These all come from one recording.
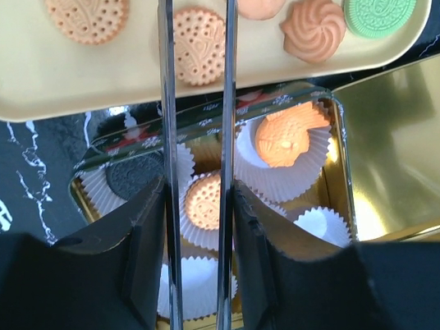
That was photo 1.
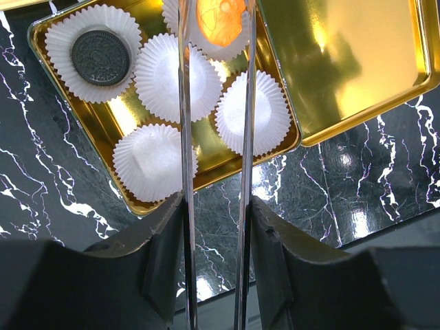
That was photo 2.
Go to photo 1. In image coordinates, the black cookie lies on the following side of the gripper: left.
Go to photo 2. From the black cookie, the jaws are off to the right as seen in the photo.
